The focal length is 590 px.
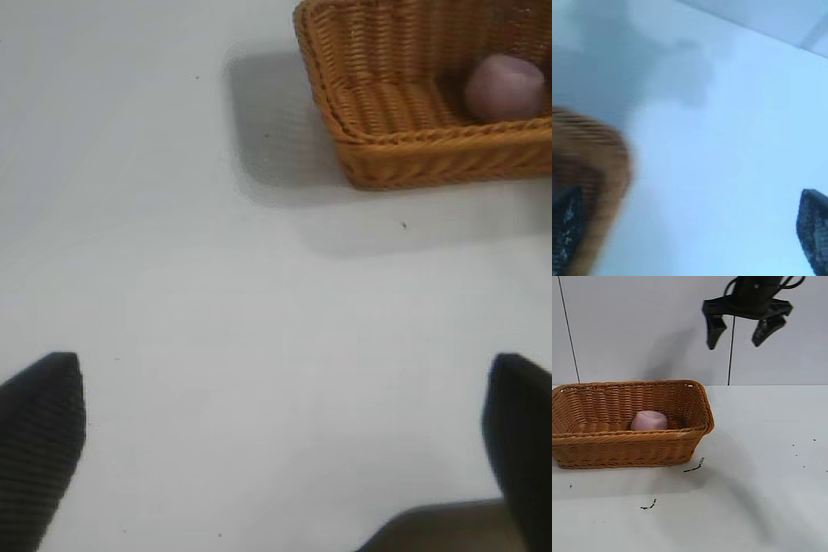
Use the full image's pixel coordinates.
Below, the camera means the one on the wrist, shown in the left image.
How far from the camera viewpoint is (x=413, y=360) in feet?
1.178

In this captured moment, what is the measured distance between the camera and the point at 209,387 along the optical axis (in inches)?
13.79

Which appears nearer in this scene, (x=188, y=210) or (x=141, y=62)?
(x=188, y=210)

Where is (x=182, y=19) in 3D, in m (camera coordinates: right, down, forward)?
(-0.087, -0.240, 0.554)

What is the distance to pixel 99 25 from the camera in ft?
1.787

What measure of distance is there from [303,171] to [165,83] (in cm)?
15.3

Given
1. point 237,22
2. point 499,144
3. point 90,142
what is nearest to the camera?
point 499,144

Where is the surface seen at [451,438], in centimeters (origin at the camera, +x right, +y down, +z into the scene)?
(9.8, 9.1, 33.3)

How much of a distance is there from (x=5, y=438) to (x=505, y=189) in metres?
0.413

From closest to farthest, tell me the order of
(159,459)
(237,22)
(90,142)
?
(159,459) < (90,142) < (237,22)

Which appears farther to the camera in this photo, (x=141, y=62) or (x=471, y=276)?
(x=141, y=62)

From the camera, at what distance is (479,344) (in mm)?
366

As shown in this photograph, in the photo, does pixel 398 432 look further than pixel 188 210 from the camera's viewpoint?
No

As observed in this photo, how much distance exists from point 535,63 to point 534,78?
0.073m

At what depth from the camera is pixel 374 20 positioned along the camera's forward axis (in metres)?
0.462

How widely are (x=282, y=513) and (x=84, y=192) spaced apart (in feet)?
0.862

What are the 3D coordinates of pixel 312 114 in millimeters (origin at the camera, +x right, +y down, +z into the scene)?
(31, -133, 485)

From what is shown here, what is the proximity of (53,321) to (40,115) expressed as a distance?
0.636 ft

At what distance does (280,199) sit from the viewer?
0.433 metres

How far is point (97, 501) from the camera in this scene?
31.5cm

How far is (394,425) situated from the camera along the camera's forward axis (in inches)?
13.24

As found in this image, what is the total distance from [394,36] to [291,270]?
22.1 centimetres

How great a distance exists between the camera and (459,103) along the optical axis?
48.5 cm
